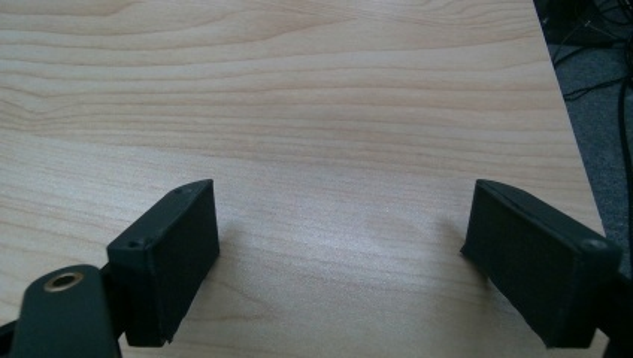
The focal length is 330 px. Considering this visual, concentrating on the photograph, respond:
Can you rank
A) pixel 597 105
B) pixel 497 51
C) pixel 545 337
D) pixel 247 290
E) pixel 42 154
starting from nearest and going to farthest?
1. pixel 545 337
2. pixel 247 290
3. pixel 42 154
4. pixel 497 51
5. pixel 597 105

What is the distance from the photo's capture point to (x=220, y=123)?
5.00 inches

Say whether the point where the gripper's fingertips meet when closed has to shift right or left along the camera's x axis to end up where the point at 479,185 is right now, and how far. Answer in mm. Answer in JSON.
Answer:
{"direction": "right", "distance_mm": 33}

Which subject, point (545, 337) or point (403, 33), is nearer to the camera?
point (545, 337)

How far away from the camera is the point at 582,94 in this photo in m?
1.09

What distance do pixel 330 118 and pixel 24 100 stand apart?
12.6cm

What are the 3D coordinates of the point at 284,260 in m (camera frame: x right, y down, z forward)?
(-0.010, 0.025, 0.101)

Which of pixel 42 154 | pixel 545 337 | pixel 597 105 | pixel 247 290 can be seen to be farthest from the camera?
pixel 597 105

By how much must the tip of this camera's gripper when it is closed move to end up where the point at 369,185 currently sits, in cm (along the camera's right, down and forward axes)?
(1.0, -0.4, 0.1)

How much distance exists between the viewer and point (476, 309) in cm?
9.4

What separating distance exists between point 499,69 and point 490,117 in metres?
0.03

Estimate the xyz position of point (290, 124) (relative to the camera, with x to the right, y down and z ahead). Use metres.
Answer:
(-0.010, -0.021, 0.126)

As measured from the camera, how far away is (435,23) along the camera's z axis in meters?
0.16

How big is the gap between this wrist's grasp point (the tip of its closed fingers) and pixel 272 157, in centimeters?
2.9

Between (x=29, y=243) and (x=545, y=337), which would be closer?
(x=545, y=337)

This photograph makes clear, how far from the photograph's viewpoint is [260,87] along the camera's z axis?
0.14m

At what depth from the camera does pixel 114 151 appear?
121mm

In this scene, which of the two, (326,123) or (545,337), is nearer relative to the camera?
(545,337)

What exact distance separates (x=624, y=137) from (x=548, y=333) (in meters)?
1.32

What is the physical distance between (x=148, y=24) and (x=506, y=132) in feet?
0.55

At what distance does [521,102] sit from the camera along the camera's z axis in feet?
0.43

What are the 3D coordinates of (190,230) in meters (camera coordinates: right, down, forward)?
(-0.029, 0.012, 0.074)

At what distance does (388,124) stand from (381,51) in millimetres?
42

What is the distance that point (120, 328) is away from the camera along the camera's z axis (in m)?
0.06

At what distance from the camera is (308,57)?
0.475 feet

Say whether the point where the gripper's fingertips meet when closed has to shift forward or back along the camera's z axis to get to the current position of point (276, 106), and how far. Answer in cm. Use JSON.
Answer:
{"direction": "forward", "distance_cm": 1.8}

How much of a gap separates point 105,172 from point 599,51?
5.310 ft
